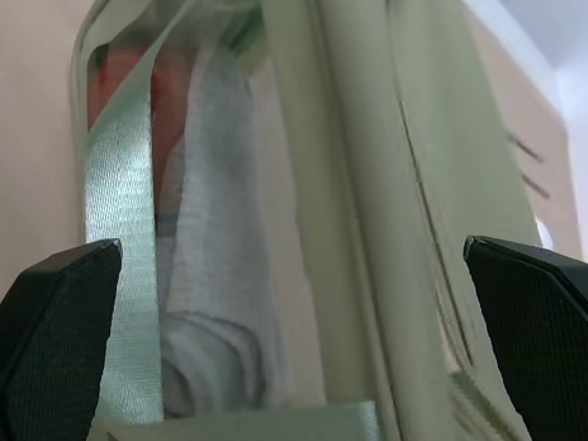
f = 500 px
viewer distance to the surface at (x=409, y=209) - 10 cm
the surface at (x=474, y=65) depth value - 18 cm
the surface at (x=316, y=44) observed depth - 11 cm
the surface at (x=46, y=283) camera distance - 7 cm
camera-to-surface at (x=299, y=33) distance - 11 cm
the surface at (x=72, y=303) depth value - 7 cm
